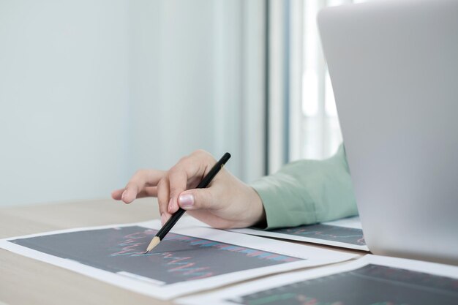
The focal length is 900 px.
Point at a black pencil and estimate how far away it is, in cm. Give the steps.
Position in the image: (181, 211)
Edge pixels: (145, 253), (229, 153)
Size in pixels = sqrt((229 - 145)**2 + (253 - 153)**2) = 131 px
Physical size ~ 14.1 cm
Depth = focal length * physical size / size in pixels = 900 * 14.1 / 131 = 96.9 cm
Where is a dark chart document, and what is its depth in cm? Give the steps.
Position in the image: (156, 261)
Edge pixels: (12, 241), (301, 259)
Size in pixels = sqrt((301 - 12)**2 + (259 - 241)**2) = 290 px
Physical size ~ 29.3 cm
Depth = focal length * physical size / size in pixels = 900 * 29.3 / 290 = 90.9 cm
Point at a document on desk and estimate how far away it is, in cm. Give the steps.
Position in the image: (320, 234)
Edge pixels: (230, 230), (362, 234)
Size in pixels = sqrt((362 - 230)**2 + (234 - 230)**2) = 132 px
Physical size ~ 15.4 cm
Depth = focal length * physical size / size in pixels = 900 * 15.4 / 132 = 105.0 cm
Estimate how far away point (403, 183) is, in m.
0.85
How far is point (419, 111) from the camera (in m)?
0.82
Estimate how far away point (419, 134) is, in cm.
83.1
